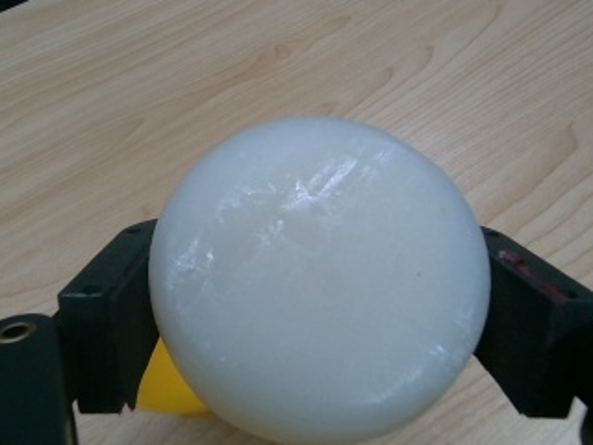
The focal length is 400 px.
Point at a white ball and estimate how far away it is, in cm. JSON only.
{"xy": [319, 280], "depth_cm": 6.8}
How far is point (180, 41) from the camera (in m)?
0.287
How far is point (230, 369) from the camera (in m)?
0.065
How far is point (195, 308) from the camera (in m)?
0.068
